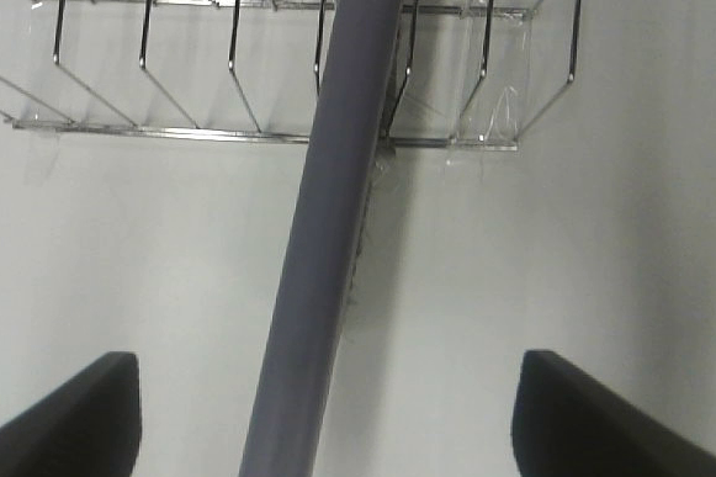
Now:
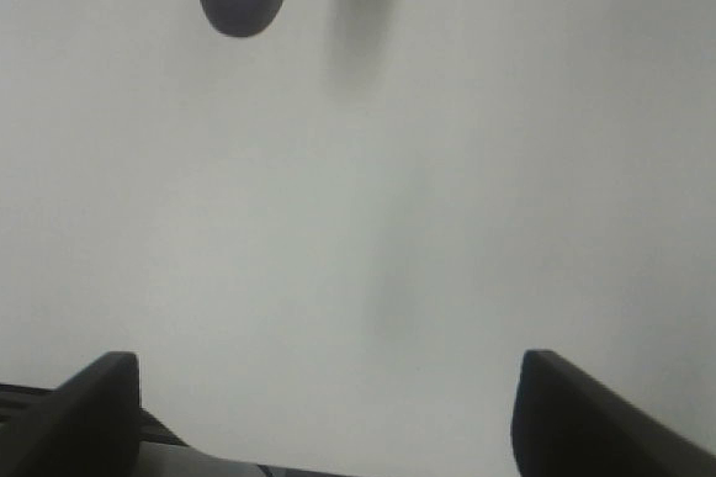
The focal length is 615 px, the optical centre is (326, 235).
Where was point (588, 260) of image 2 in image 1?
out of view
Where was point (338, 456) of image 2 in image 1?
out of view
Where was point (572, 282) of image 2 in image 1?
out of view
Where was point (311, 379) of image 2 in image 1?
out of view
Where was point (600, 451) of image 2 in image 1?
on the gripper
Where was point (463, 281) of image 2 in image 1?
out of view
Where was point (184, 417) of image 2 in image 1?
out of view
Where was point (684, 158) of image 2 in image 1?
out of view
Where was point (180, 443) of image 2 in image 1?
out of view
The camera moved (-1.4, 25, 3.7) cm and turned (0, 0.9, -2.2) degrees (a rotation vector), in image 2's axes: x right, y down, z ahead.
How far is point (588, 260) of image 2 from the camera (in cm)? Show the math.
Match in image 1: out of view, so can't triangulate
Estimated depth ~ 31.6 cm
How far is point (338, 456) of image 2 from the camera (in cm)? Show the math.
Match in image 1: out of view, so can't triangulate
Estimated depth ~ 31.5 cm
